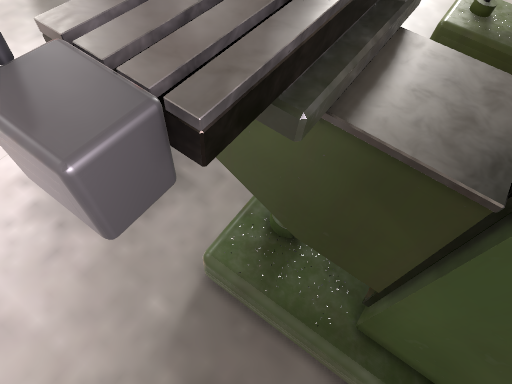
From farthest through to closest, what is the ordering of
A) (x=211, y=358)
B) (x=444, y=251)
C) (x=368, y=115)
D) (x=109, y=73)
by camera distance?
1. (x=211, y=358)
2. (x=444, y=251)
3. (x=368, y=115)
4. (x=109, y=73)

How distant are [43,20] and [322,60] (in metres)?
0.381

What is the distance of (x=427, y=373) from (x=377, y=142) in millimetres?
824

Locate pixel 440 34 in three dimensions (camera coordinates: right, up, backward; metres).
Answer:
(1.201, 1.025, -2.174)

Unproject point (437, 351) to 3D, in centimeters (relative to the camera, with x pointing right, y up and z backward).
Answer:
(46.9, -41.2, -86.2)

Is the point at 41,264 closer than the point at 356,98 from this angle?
No

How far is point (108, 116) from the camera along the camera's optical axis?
309 millimetres

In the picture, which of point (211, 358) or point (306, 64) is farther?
point (211, 358)

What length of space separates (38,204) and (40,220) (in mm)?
83

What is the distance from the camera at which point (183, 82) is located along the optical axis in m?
0.344

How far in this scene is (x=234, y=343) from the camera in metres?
1.207

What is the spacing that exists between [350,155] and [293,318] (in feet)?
2.166

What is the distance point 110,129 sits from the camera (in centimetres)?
30.2

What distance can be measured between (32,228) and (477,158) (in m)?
1.541

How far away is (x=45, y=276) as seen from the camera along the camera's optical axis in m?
1.278

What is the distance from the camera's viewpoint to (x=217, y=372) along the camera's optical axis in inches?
45.40

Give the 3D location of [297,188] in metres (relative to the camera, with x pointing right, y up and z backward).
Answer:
(0.100, 0.008, -0.807)

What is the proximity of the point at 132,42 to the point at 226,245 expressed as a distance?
0.893m

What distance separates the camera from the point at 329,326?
1.072m

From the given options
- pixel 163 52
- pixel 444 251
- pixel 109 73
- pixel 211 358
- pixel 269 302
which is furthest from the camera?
pixel 211 358

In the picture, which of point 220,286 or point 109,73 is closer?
point 109,73

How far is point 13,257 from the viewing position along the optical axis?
4.286ft

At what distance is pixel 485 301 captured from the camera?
62.2 cm
